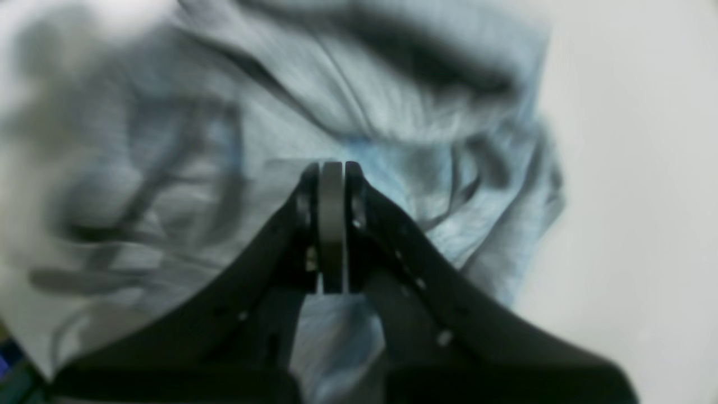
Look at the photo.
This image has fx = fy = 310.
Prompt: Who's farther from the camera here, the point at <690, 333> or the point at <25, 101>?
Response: point at <690, 333>

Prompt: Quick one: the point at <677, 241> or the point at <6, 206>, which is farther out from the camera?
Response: point at <677, 241>

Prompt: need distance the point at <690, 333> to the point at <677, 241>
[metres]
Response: 0.072

